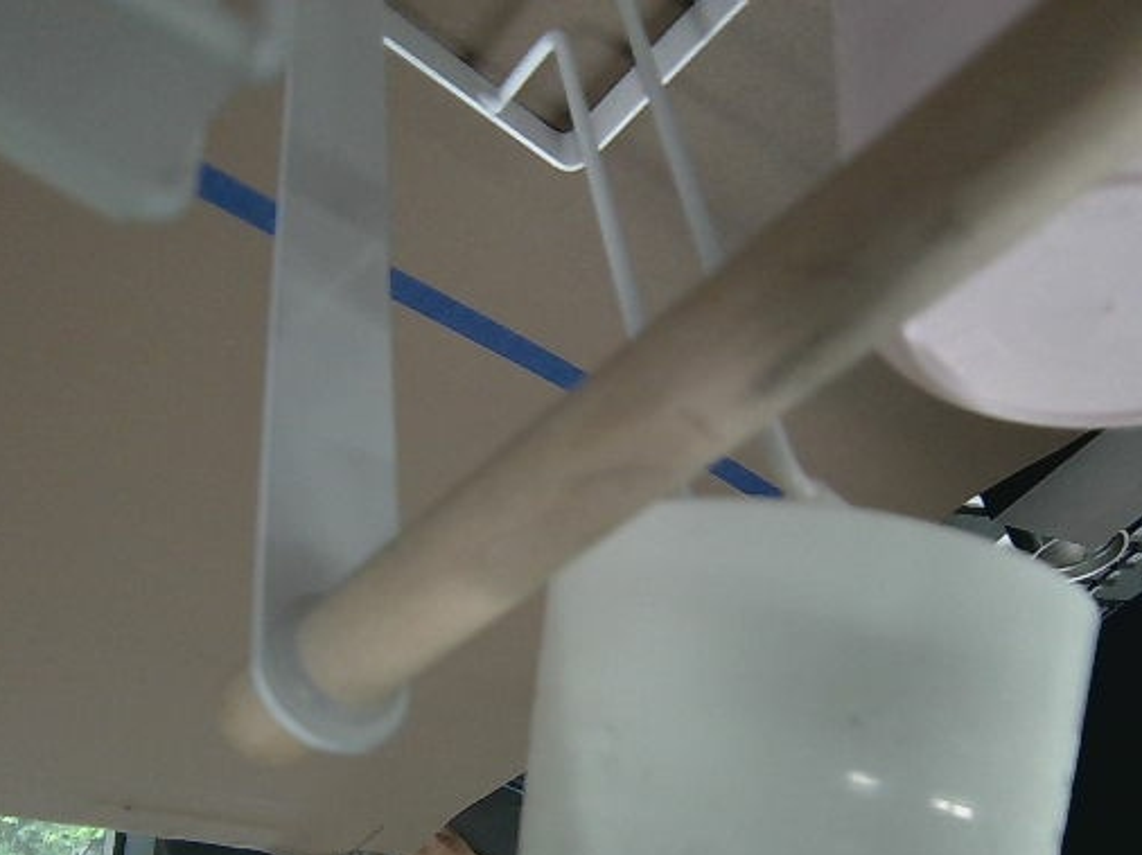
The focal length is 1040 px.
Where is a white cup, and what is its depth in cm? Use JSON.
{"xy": [804, 738], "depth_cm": 10.1}
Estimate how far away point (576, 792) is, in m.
0.111
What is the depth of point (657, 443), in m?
0.090
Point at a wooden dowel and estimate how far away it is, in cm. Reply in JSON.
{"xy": [1091, 80], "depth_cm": 6.9}
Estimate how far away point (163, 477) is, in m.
0.339
